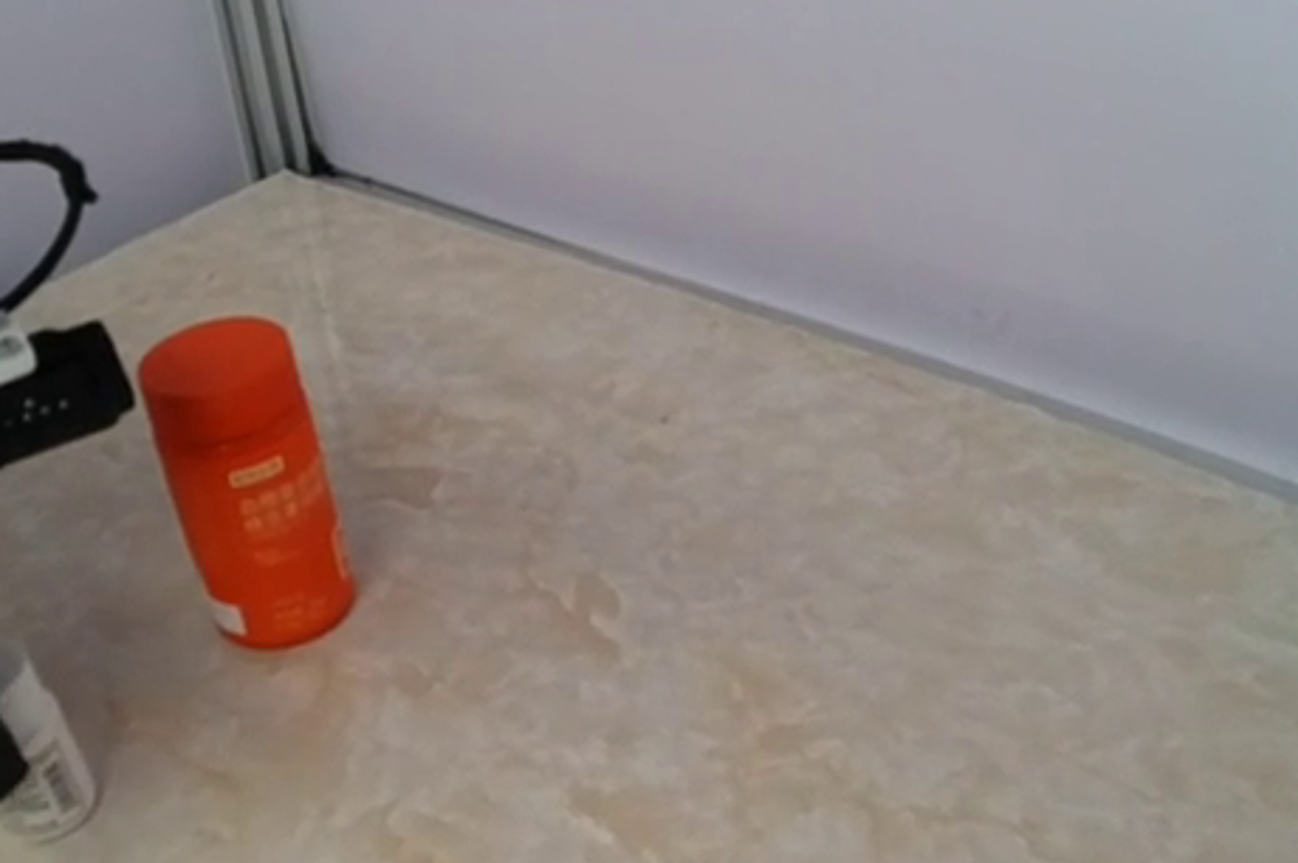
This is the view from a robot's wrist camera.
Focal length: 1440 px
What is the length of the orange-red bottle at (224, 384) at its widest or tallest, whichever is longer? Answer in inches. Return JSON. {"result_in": 4.5}
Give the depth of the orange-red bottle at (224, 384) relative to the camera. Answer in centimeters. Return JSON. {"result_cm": 44.2}
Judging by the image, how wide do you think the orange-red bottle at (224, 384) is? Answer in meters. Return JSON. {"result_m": 0.051}
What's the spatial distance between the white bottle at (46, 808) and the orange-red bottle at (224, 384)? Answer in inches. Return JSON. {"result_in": 5.7}
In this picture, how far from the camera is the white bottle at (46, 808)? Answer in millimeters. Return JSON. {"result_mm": 434}
